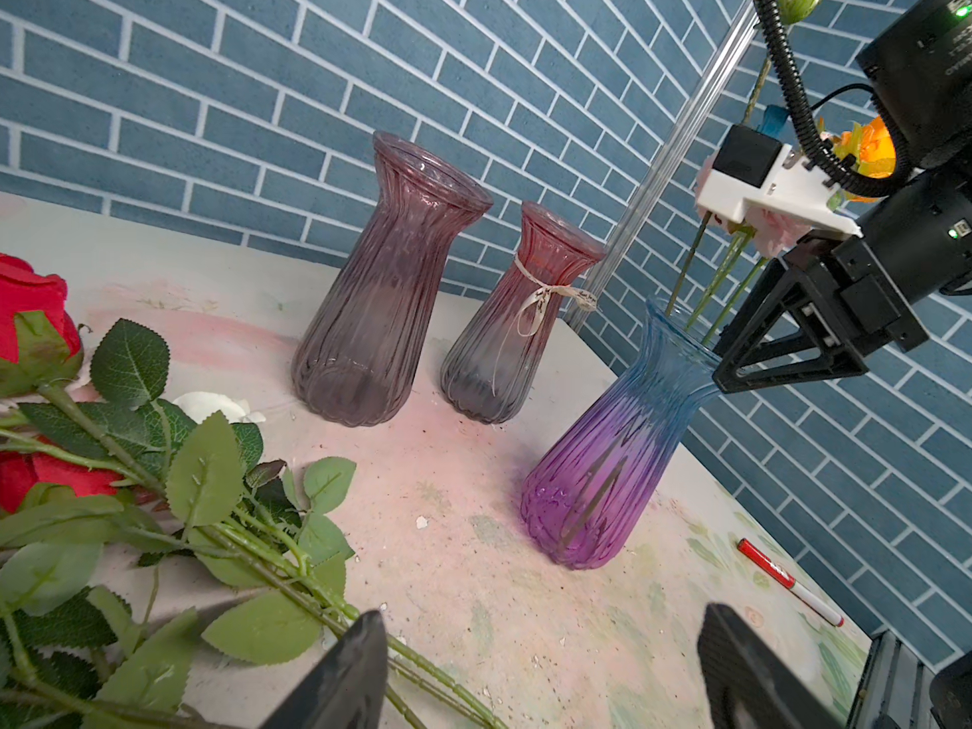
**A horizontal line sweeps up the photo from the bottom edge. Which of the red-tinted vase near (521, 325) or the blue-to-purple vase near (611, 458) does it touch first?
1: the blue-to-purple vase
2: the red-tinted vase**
1

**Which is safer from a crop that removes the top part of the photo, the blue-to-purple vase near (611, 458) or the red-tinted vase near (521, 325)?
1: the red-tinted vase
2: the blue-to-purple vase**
2

